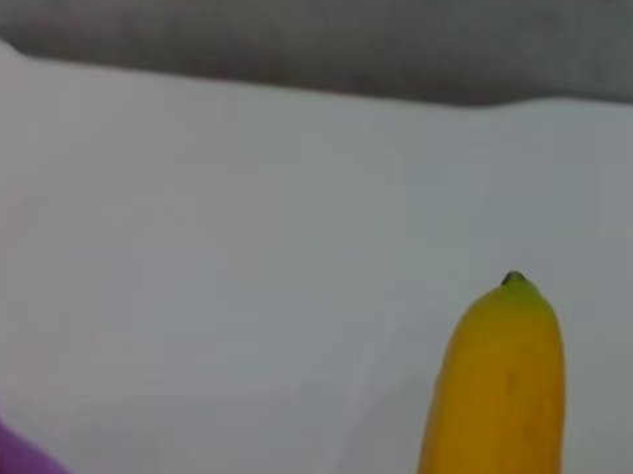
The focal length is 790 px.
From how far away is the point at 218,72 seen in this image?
576 mm

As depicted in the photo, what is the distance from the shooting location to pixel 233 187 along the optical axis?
17.60 inches

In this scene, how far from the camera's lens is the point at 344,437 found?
326 mm

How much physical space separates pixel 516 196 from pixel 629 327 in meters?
0.099

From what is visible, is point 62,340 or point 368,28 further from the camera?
point 368,28

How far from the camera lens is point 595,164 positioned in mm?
454

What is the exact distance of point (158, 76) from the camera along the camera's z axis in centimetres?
53.7

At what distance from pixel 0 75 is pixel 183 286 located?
256 millimetres

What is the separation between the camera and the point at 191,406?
0.339m

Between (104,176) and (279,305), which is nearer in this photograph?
(279,305)

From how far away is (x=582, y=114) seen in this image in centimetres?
49.0

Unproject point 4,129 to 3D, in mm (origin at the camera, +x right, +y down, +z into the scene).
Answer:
(-194, -67, 495)

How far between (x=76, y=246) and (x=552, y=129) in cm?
28.2

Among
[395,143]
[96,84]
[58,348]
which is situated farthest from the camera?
[96,84]

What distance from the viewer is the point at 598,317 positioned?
1.222 feet

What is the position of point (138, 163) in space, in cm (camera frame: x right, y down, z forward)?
(-10.4, -4.3, 46.6)

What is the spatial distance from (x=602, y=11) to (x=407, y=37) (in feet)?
0.387

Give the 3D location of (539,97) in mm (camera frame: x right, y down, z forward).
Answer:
(146, -92, 524)

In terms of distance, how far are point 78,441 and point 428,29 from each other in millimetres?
328

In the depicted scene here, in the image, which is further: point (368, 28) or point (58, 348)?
point (368, 28)

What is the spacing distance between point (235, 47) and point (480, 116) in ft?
0.595

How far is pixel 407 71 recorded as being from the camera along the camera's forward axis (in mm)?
533

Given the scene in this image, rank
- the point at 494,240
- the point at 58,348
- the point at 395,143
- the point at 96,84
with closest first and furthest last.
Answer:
the point at 58,348 < the point at 494,240 < the point at 395,143 < the point at 96,84
